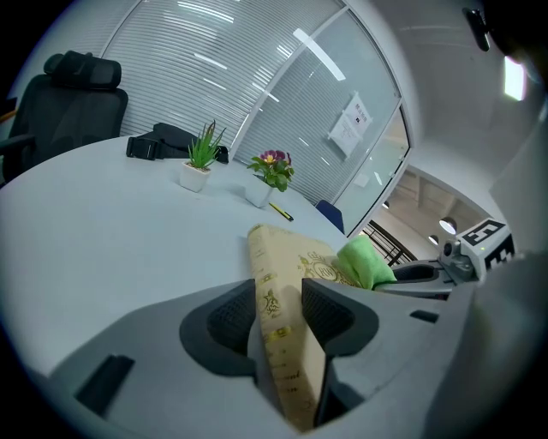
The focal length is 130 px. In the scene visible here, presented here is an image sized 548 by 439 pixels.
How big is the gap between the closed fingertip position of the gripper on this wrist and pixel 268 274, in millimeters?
16

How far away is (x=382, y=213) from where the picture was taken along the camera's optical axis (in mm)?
2742

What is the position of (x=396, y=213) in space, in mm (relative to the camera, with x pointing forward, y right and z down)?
(2440, 2872, -102)

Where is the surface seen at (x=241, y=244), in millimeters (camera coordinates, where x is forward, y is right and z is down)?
(185, -51, 41)

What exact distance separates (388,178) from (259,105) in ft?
6.42

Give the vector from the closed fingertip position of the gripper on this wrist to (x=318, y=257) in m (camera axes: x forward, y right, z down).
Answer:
(0.066, 0.052, 0.004)

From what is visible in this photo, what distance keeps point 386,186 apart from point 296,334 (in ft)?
6.99

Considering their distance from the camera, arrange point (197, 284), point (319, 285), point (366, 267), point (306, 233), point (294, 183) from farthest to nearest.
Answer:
point (294, 183) → point (306, 233) → point (366, 267) → point (197, 284) → point (319, 285)

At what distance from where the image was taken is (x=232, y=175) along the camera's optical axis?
45.8 centimetres

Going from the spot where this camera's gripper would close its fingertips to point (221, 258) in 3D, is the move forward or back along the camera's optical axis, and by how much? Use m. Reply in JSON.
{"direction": "forward", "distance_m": 0.034}

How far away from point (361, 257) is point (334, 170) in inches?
43.96

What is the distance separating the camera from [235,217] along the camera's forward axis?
237 millimetres

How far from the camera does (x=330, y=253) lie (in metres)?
0.21

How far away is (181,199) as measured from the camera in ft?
0.62

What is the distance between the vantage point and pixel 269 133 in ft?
2.37

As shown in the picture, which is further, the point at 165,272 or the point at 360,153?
the point at 360,153

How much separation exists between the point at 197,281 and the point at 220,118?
2.611 ft

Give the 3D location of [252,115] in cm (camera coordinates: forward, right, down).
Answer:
(61.2, -13.6, -57.7)

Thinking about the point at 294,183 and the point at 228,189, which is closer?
the point at 228,189

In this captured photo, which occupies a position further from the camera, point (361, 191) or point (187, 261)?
point (361, 191)

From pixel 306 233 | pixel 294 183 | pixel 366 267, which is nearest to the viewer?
pixel 366 267

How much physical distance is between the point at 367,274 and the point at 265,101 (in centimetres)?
89.9

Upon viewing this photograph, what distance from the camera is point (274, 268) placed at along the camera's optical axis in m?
0.12

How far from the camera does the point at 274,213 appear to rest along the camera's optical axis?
361 millimetres

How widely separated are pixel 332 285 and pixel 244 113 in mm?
849

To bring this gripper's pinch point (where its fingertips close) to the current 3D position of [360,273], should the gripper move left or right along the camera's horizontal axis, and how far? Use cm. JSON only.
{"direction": "right", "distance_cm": 9.7}

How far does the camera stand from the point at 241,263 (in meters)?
0.16
